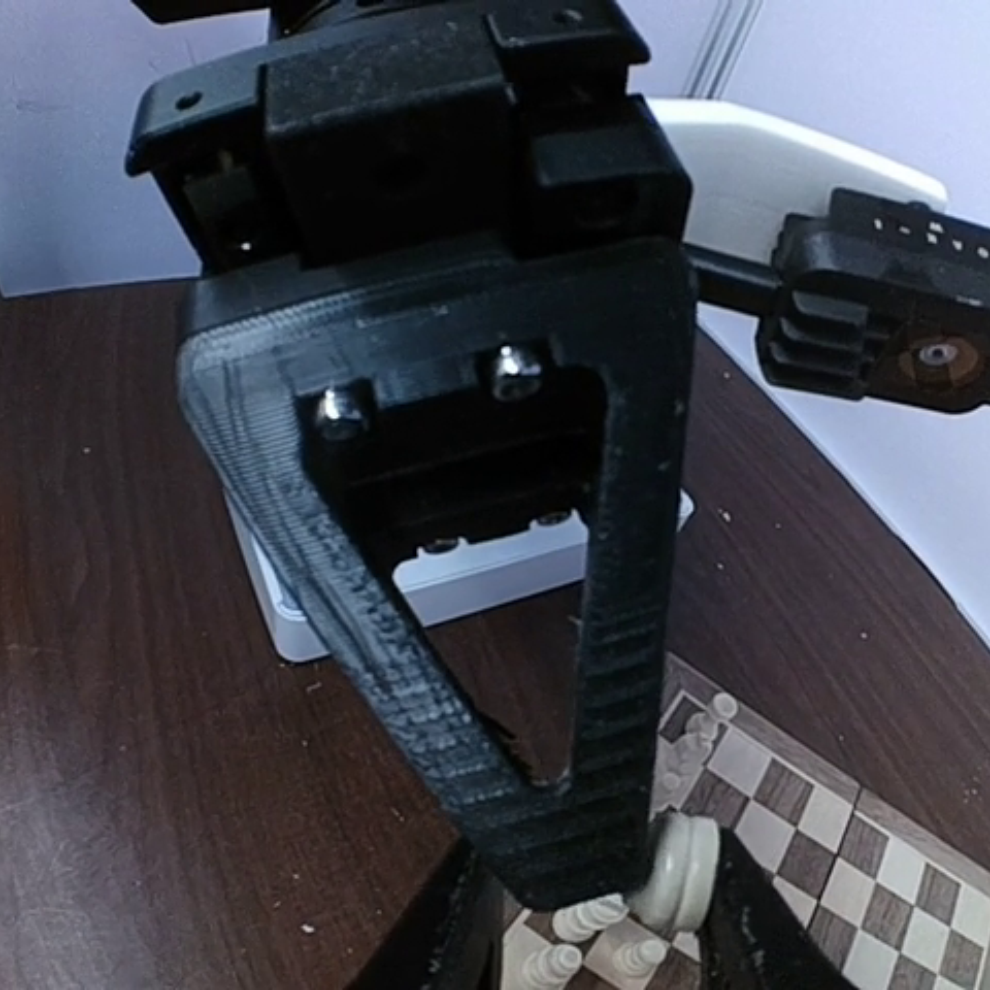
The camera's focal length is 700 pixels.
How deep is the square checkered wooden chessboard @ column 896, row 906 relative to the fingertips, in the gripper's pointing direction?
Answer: roughly 0.123 m
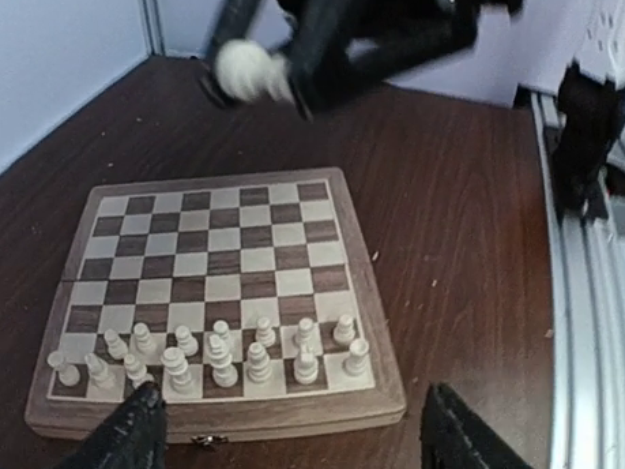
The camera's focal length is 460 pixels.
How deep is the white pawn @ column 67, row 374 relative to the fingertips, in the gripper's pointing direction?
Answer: roughly 0.148 m
